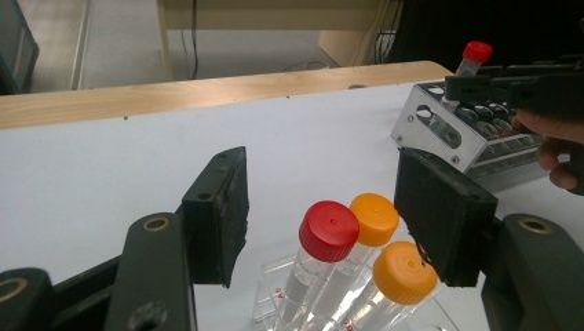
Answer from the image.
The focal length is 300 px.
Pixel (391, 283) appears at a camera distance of 104 mm.
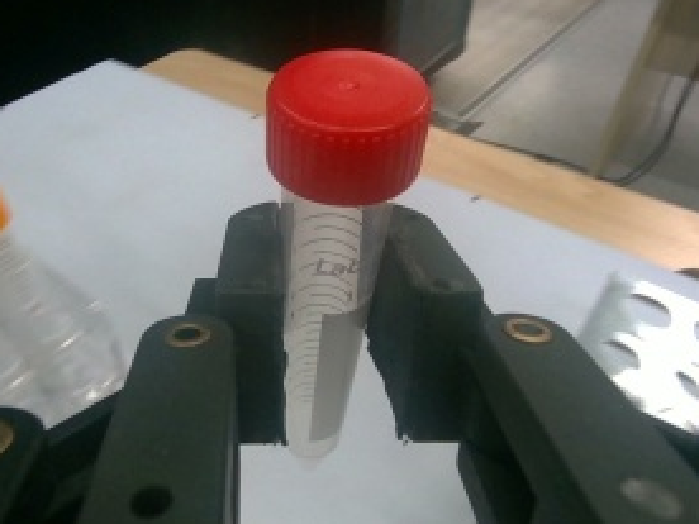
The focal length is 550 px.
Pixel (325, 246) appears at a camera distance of 72 mm.
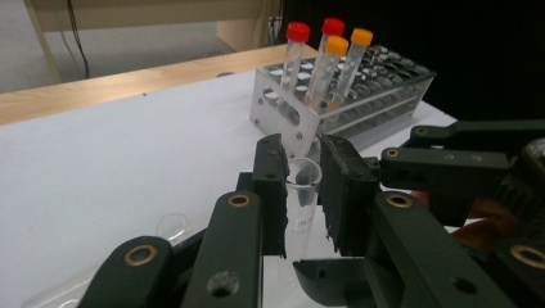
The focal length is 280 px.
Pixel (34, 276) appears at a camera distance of 193 mm.
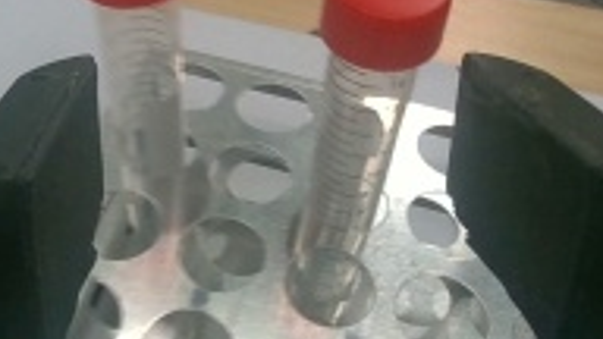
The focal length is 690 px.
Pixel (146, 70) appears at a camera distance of 134 mm.
